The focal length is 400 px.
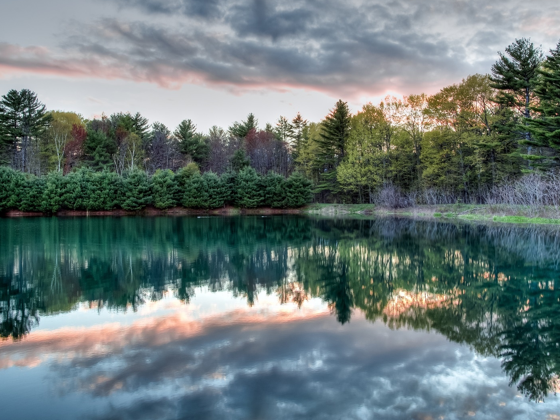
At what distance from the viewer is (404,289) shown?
32.6 ft

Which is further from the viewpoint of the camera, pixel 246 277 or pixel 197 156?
pixel 197 156

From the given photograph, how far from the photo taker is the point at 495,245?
16855 mm

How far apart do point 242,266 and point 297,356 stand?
7.42 m

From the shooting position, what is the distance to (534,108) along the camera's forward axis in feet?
99.1

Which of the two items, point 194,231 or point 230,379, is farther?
point 194,231

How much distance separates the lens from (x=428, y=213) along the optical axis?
3673 centimetres

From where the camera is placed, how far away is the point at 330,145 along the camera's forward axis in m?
50.3

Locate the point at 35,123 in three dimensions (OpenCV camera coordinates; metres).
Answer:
(-27.52, -9.80, 46.56)

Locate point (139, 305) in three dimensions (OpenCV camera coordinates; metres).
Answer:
(-2.90, 1.98, 8.47)

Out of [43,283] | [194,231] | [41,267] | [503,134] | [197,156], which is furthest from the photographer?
[197,156]

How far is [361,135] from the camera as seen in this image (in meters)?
46.0

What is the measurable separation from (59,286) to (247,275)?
4.73 m

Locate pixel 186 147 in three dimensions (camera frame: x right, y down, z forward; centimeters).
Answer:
(-1341, -904, 5864)

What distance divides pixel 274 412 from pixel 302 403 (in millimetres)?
359

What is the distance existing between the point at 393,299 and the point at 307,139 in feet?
164

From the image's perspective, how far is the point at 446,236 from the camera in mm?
20550

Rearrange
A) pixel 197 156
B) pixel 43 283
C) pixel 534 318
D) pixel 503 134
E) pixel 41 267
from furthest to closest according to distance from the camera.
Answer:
pixel 197 156, pixel 503 134, pixel 41 267, pixel 43 283, pixel 534 318

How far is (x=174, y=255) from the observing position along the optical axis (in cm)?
1492

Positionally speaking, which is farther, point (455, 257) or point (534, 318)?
point (455, 257)

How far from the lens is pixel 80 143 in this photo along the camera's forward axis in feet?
177

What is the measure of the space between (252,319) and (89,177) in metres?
41.2

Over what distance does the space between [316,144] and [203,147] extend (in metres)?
17.8
